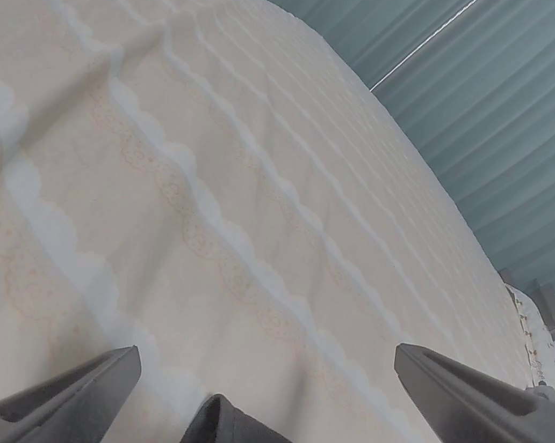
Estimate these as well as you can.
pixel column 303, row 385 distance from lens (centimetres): 12.8
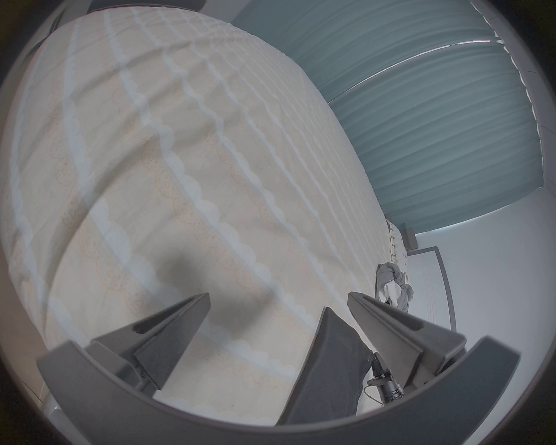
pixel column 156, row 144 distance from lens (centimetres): 10.6
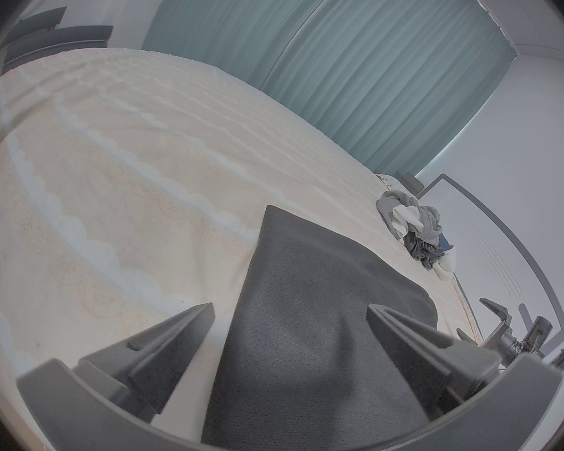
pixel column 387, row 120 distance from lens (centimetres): 120.9
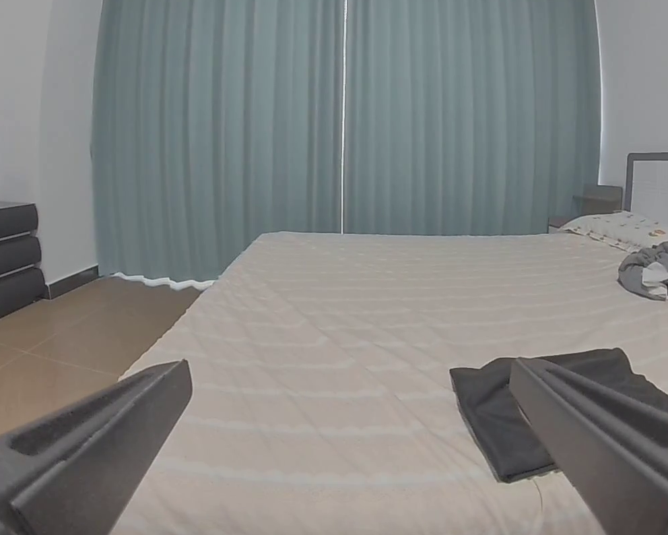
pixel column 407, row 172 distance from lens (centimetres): 193.6
